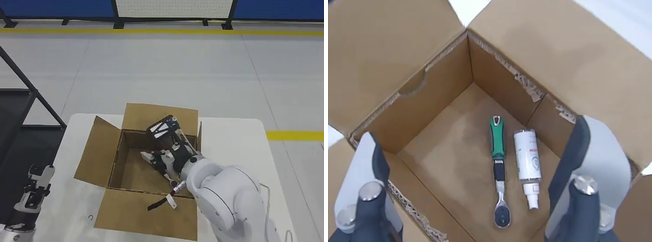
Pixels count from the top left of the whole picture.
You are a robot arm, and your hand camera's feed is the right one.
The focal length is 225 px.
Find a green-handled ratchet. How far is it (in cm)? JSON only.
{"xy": [498, 171], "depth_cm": 39.9}
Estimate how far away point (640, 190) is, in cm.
24.0
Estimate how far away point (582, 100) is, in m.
0.285
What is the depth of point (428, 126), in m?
0.443
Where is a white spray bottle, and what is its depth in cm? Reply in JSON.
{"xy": [527, 161], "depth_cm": 38.6}
